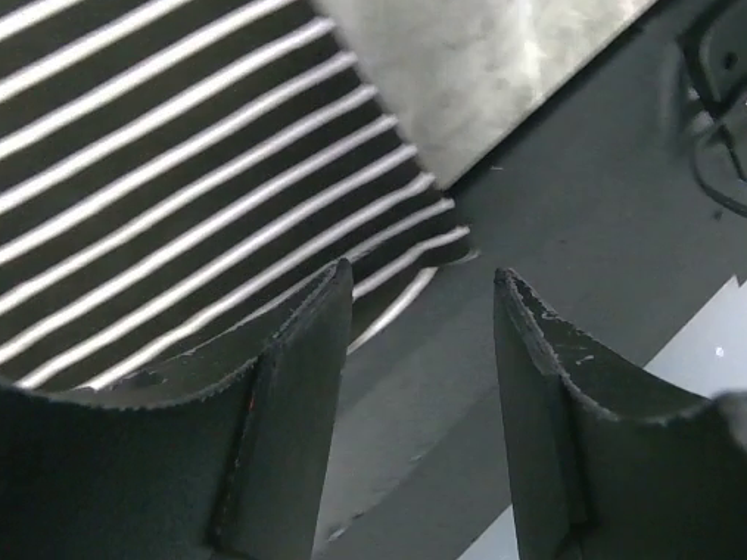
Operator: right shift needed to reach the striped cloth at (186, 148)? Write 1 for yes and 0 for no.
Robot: 0
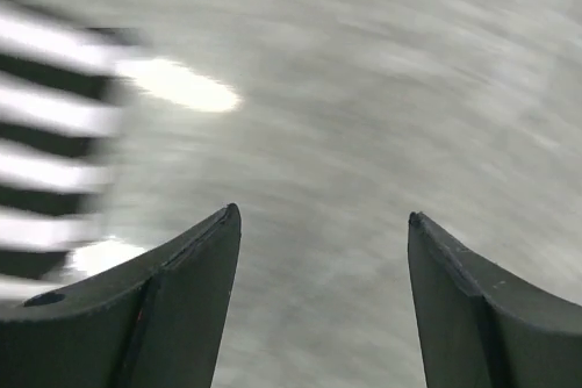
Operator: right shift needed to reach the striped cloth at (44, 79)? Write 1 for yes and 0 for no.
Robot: 0
